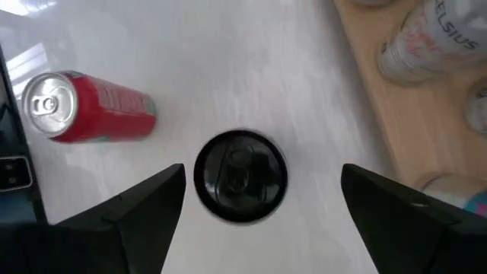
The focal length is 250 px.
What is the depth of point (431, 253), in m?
0.065
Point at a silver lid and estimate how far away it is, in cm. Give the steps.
Position in the image: (49, 97)
Opposite edges: (50, 73), (50, 136)
Span in pixels = 136 − 73 = 63 px
Real span ≈ 5.1 cm
Distance from the camera = focal length × real span / span in pixels = 250 × 5.1 / 63 = 20.2 cm
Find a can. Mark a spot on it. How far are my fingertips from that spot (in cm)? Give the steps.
Where the fingertips would meet: at (266, 179), depth ≈ 10.9 cm
Can: at (80, 109), depth ≈ 19.7 cm
Ahead = object depth − fingertip depth = 19.7 − 10.9 = 8.8 cm
Right of the fingertips ≈ -14.1 cm
Down from the fingertips ≈ -4.1 cm
Total distance = √(ahead² + right² + down²) = √(8.8² + (-14.1)² + (-4.1)²) = 17.1 cm
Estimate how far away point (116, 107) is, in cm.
23.8
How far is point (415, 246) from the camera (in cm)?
7.0
